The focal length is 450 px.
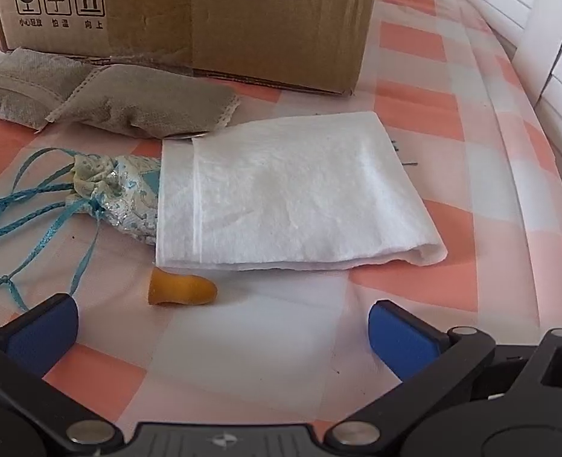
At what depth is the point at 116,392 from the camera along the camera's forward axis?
12.8cm

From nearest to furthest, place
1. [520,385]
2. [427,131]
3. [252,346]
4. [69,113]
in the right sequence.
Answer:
[520,385] < [252,346] < [69,113] < [427,131]

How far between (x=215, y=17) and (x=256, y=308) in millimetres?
163

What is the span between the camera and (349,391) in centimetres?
13.7

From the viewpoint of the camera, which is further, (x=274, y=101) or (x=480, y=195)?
(x=274, y=101)

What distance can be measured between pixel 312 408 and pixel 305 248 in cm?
5.7

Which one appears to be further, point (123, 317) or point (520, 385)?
point (123, 317)

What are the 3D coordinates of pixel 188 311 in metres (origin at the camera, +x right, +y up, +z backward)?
(-0.031, -0.029, -0.151)

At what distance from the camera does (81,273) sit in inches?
6.11

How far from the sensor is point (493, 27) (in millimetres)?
439

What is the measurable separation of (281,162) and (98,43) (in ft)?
0.506

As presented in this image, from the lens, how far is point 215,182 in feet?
0.558

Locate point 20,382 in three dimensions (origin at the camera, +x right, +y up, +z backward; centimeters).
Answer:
(-4.4, -2.7, -6.4)

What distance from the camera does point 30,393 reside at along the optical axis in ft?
0.203

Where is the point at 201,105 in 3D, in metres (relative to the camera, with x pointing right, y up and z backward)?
(-0.040, 0.062, -0.219)

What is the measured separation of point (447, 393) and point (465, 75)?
0.975 ft

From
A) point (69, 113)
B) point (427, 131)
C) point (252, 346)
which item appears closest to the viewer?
point (252, 346)

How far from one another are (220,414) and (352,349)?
4.9 centimetres

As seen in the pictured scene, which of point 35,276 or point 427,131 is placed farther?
point 427,131

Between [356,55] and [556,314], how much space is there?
167mm

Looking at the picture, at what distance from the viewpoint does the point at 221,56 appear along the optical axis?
0.245 m

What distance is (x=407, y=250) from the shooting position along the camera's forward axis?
16.7cm

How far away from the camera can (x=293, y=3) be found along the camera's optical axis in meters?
0.215
